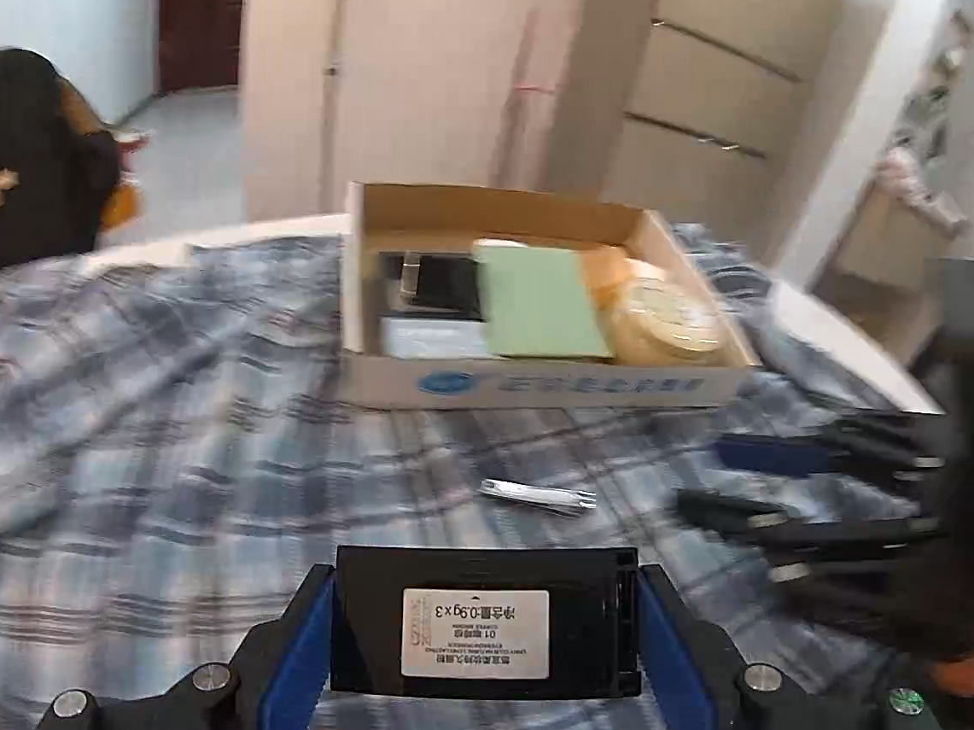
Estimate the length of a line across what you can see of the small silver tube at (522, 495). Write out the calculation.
Physical size ≈ 6.0 cm
Opposite edges: (479, 490), (595, 505)
Apparent size = sqrt((595 - 479)^2 + (505 - 490)^2) = 117 px
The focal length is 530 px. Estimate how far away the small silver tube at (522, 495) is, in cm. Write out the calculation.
Distance = focal length * physical size / apparent size = 530 * 6.0 / 117 = 27.2 cm
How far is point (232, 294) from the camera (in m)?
0.30
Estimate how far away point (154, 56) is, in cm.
255.6
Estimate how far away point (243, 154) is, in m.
1.31
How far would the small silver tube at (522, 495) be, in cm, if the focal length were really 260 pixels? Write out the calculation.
Distance = focal length * physical size / apparent size = 260 * 6.0 / 117 = 13.3 cm
